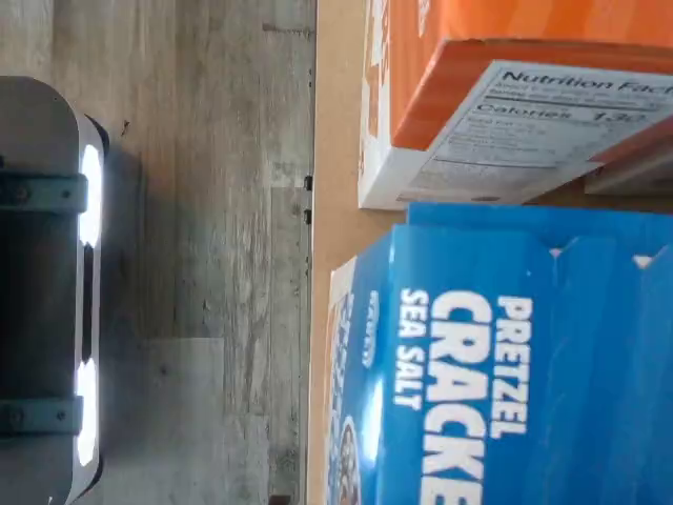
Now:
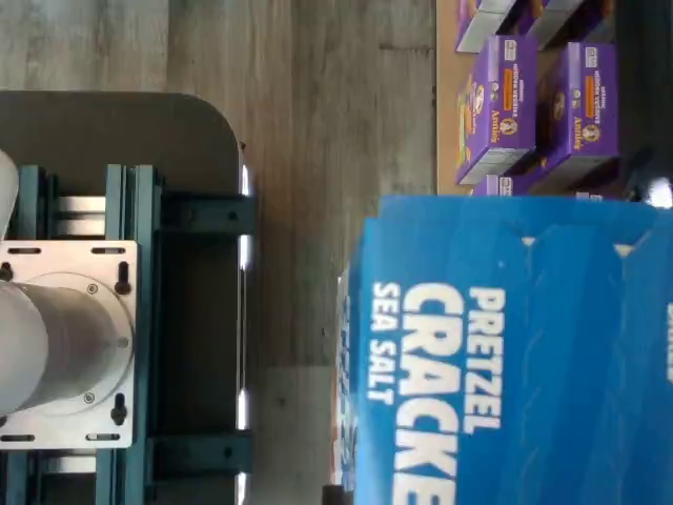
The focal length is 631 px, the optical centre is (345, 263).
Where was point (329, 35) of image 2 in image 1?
[213, 14]
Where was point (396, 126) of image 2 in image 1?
[279, 106]
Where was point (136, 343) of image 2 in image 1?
out of view
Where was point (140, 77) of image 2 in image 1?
[25, 54]
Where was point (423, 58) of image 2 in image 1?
[305, 40]
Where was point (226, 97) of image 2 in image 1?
[110, 74]
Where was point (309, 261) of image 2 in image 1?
[192, 236]
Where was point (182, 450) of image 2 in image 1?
[17, 414]
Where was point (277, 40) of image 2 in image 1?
[161, 19]
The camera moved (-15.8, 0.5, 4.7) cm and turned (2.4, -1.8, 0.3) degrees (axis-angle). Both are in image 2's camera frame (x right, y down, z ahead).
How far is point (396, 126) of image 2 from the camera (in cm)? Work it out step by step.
In image 1: (279, 106)
Lens distortion: small
With the camera's turn undone = (279, 106) rotated by (-2.4, 1.8, -0.3) degrees = (299, 134)
Shift in x = 299 - 396 = -97 px
Pixels from centre = 299 - 345 = -46 px
Depth = (focal length · move right - pixels from centre · move ahead) / shift = (631 · (-15.8) - (-46) · 4.7) / (-97) = (-9969.8 - (-216.2)) / (-97) = -9753.6 / (-97) = 100.6 cm
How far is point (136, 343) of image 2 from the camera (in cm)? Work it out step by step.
In image 1: out of view, so can't triangulate
Estimated depth ≈ 57.7 cm
